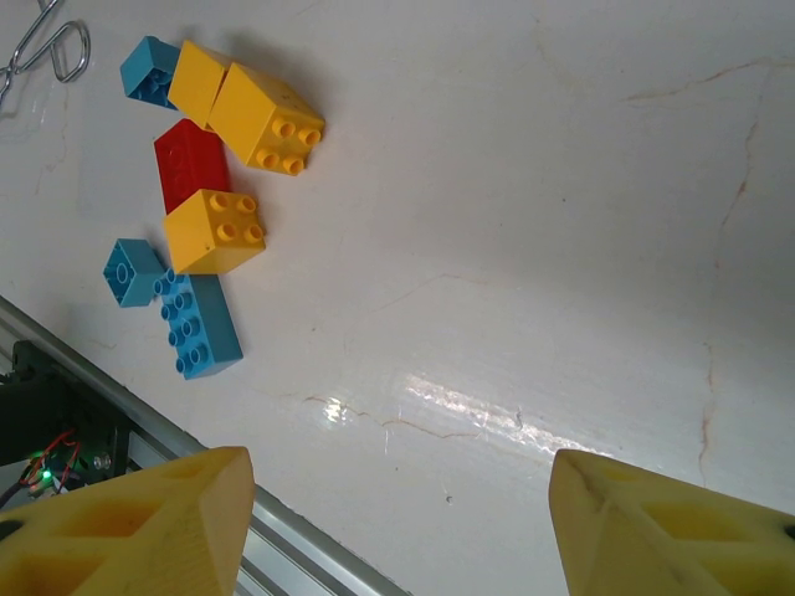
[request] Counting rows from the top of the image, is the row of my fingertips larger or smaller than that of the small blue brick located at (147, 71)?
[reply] larger
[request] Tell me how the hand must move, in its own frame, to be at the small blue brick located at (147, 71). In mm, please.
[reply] 138 millimetres left, then 64 millimetres up, then 220 millimetres forward
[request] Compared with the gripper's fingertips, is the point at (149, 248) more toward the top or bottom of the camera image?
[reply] top
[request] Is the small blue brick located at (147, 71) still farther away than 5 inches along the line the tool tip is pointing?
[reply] yes
